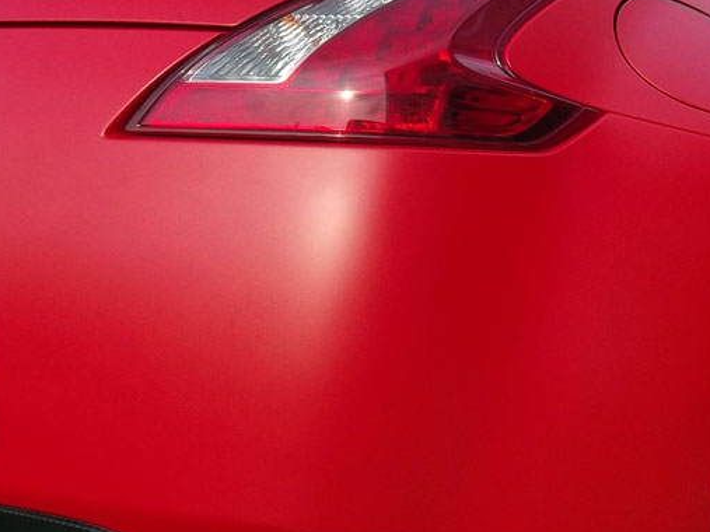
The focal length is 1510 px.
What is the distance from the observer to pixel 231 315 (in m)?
1.58

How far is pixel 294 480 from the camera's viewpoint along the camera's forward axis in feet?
5.15

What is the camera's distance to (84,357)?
1.67 meters

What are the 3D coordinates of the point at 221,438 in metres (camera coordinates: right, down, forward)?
(-0.14, 0.18, 1.59)

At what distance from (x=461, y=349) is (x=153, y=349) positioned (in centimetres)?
33

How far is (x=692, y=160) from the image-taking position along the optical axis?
169 cm

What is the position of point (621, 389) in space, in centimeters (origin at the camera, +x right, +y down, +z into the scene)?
(29, 13, 163)

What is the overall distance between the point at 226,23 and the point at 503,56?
1.04 feet

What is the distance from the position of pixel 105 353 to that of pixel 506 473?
45 cm

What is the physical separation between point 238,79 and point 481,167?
0.29 metres

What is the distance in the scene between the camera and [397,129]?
1.58m

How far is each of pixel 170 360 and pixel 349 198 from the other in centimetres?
26

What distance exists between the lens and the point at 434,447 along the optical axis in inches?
62.0

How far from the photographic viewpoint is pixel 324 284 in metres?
1.55

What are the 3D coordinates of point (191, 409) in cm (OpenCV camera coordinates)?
(-17, 15, 161)

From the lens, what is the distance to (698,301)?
1668 millimetres

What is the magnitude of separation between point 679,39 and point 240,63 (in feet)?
1.73

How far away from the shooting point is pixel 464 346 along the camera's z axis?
5.13 feet
